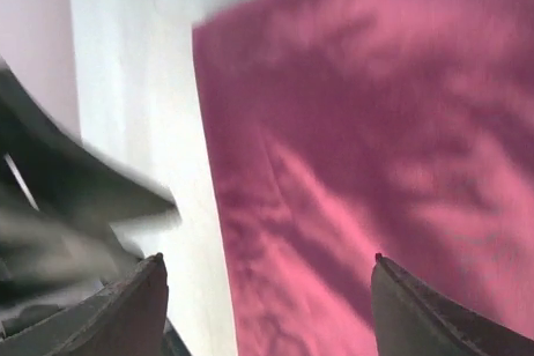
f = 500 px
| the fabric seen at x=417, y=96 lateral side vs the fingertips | right |
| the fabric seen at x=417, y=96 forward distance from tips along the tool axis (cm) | 7.5 |
